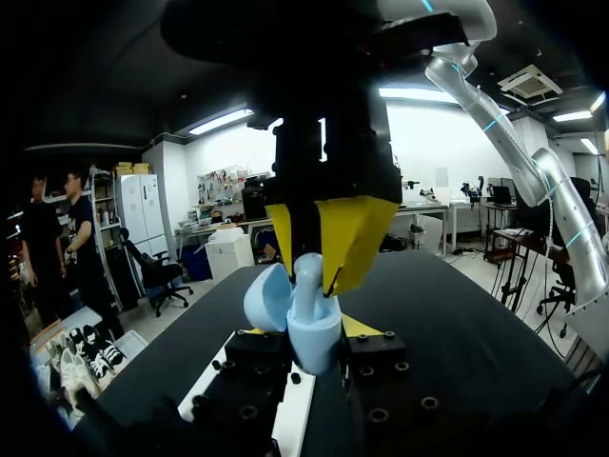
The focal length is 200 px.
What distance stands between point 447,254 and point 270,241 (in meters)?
2.569

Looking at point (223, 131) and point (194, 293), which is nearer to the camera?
point (194, 293)

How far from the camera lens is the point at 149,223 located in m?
2.418

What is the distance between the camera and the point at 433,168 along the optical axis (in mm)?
2655

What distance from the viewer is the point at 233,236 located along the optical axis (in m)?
2.163

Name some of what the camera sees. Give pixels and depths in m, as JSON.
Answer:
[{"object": "light-blue earbud case", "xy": [312, 335], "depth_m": 0.080}, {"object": "pale earbud", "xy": [306, 275], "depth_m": 0.092}]

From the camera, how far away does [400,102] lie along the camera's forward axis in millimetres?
2543

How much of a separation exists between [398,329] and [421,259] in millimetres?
341

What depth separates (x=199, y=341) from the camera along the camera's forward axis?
0.957 ft

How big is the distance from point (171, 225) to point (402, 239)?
3.813 m

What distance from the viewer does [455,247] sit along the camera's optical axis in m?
2.467

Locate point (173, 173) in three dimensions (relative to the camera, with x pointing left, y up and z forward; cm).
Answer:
(268.6, 122.7, 286.7)

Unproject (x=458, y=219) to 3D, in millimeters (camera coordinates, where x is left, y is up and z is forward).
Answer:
(-2467, 362, 2921)

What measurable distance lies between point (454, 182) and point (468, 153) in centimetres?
66.5

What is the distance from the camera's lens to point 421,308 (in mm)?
325

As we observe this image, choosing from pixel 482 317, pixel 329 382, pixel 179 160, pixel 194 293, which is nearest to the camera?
pixel 329 382

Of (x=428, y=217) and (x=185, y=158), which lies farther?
(x=185, y=158)

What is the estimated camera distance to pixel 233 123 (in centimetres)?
296.3
